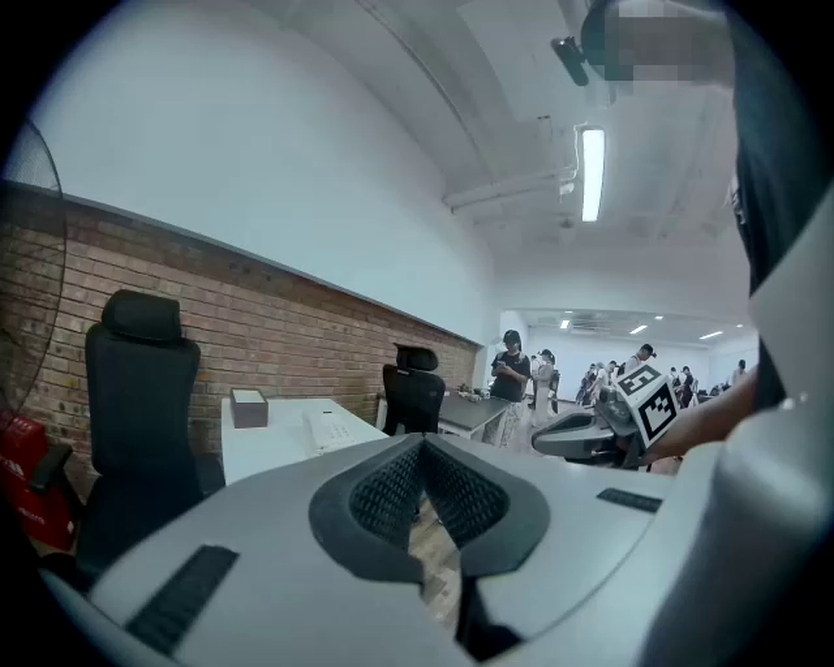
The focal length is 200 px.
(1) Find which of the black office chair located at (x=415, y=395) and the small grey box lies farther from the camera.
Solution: The black office chair.
